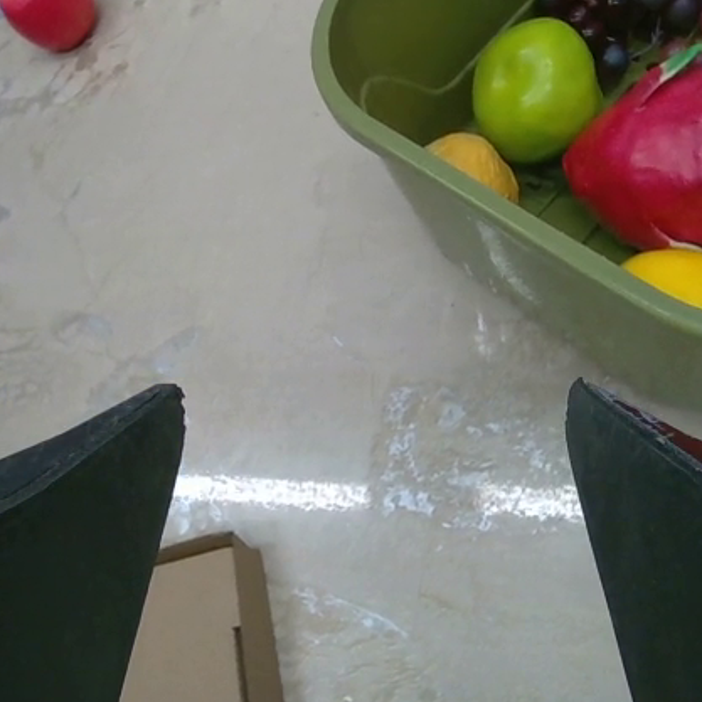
Where does the box at pixel <204, 655> sit, left or right, with respect to the gripper?
1) right
2) left
2

